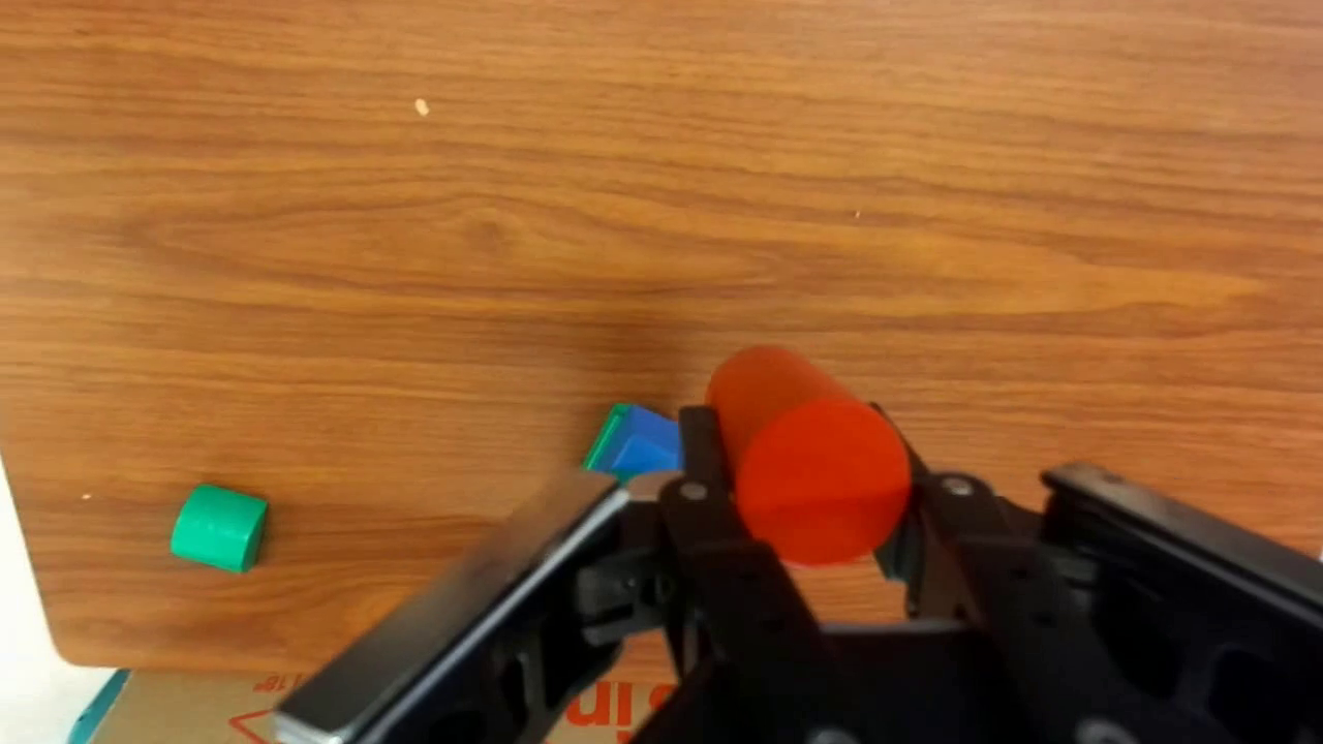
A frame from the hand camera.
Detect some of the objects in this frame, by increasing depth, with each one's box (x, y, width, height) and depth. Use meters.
blue block: [584, 404, 98, 78]; 0.277 m
green block: [171, 485, 97, 87]; 0.313 m

